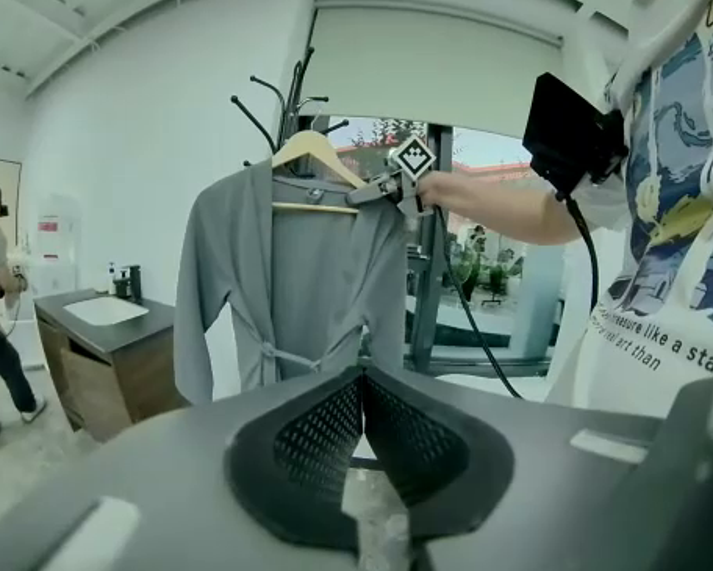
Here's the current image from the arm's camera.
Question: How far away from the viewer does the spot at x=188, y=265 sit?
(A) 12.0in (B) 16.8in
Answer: (B) 16.8in

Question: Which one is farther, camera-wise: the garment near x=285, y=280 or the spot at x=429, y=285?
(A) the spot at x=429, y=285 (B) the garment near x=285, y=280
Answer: (A) the spot at x=429, y=285

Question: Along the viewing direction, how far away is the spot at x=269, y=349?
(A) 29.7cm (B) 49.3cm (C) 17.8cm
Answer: (B) 49.3cm

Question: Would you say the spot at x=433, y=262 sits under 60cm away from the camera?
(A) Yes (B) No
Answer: (B) No

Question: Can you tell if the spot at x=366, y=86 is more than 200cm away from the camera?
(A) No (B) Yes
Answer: (A) No

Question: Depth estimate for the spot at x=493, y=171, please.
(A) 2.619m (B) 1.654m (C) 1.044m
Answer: (C) 1.044m

